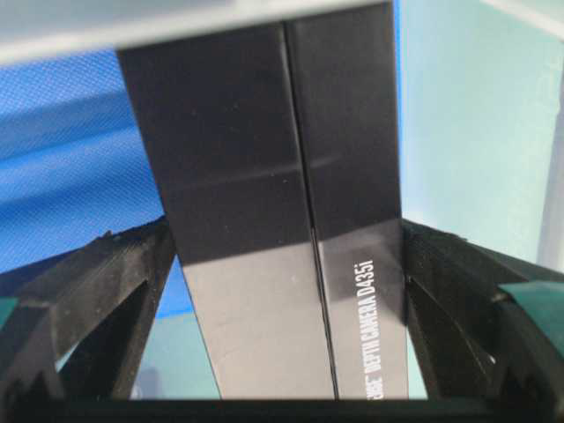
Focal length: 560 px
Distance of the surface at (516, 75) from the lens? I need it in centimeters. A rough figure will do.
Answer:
23
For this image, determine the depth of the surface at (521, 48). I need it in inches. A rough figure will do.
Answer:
9
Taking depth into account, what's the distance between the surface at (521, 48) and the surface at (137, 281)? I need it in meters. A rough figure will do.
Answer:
0.18
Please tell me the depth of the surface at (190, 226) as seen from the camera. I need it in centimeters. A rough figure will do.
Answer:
12
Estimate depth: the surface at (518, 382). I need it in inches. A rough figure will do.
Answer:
3
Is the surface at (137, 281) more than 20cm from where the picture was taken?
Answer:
No.
